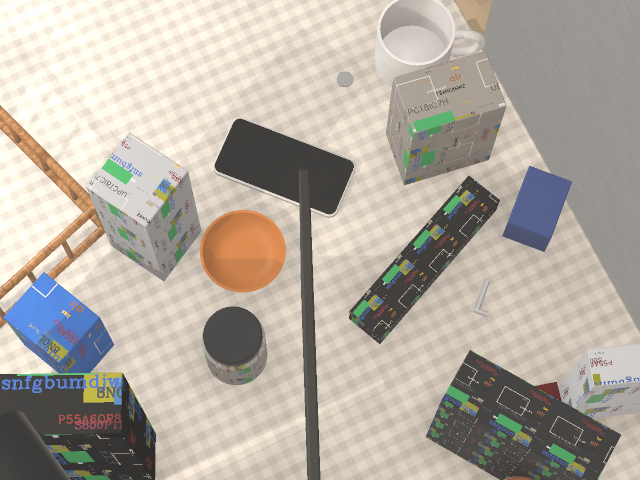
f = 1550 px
Looking at this photo, is the box @ (517,427) or the spot at pixel (511,197) farther from where the picture was taken? Answer: The spot at pixel (511,197).
For this image, is the bowl @ (242,251) less than 9 feet away from the camera? (yes/no) Answer: Yes.
Tell me the distance from the camera to the mug @ (418,38). Spell it out. Answer: Six feet.
For this image, is the camera closer to the spot at pixel (504,68) or not, when compared with the spot at pixel (227,154)? (yes/no) Answer: No.
does the camera sit more than 10 feet from the spot at pixel (635,317)
(yes/no) Answer: No.
is the spot at pixel (137,388) closer than 10 feet to the camera
(yes/no) Answer: Yes.
